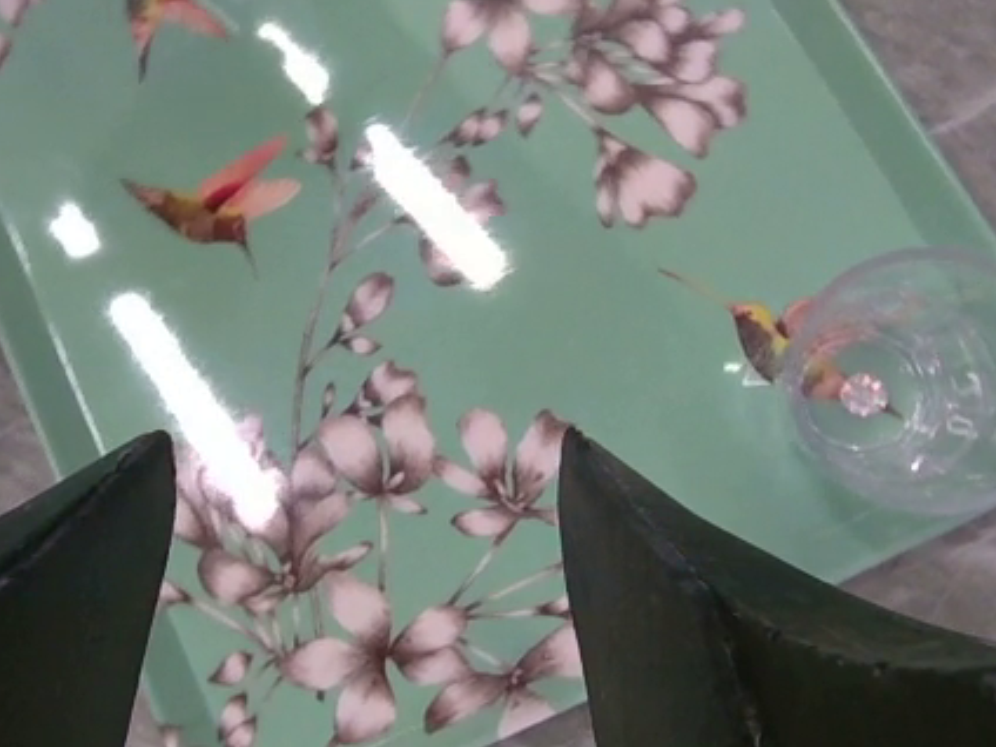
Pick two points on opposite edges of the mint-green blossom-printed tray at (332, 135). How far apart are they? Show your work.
Actual size ≈ 31.3 cm
Edge pixels: (6, 339), (833, 3)
Size in pixels = √((833 - 6)² + (339 - 3)²) = 893 px
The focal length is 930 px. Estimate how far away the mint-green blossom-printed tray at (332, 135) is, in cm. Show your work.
Depth = focal length × actual size / size in pixels = 930 × 31.3 / 893 = 32.6 cm
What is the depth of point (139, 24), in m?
0.36
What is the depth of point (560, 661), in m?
0.30
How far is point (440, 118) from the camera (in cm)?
32.8
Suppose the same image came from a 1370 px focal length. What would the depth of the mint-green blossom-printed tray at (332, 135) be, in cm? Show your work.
Depth = focal length × actual size / size in pixels = 1370 × 31.3 / 893 = 48.0 cm
